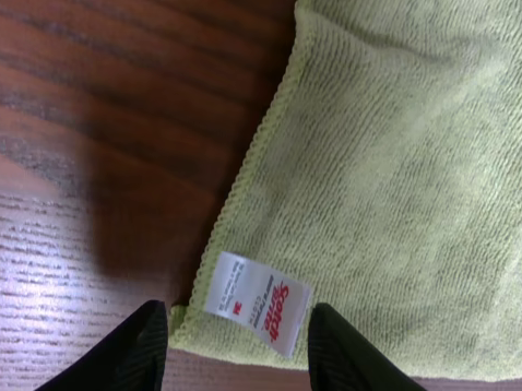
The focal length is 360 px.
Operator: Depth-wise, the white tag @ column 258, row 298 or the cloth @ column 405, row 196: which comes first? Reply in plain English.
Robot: From the camera's viewpoint, the closer of the white tag @ column 258, row 298 and the cloth @ column 405, row 196 is the white tag.
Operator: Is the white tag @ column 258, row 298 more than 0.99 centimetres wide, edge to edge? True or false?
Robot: True.
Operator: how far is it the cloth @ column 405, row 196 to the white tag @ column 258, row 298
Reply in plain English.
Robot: As the crow flies, the cloth @ column 405, row 196 to the white tag @ column 258, row 298 is 7.7 centimetres.
